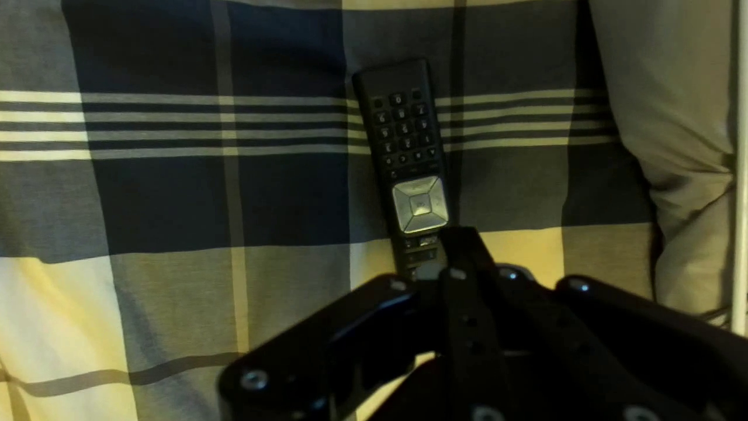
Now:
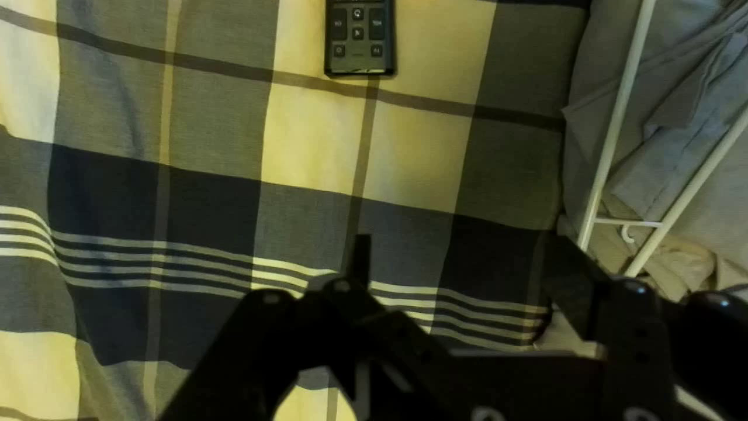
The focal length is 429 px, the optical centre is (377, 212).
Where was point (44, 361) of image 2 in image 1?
out of view
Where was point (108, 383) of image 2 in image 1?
out of view
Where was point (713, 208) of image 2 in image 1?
out of view
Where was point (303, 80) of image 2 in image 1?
hidden
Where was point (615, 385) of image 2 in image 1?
on the gripper
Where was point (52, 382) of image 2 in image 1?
out of view
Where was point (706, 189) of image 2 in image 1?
out of view
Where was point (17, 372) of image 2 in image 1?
out of view
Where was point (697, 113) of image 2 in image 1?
out of view
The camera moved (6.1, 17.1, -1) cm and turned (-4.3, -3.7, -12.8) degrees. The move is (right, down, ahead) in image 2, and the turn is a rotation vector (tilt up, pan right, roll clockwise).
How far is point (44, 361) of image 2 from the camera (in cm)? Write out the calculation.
In image 1: out of view, so can't triangulate
Estimated depth ≈ 37.5 cm
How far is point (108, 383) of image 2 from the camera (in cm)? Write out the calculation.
In image 1: out of view, so can't triangulate
Estimated depth ≈ 37.2 cm
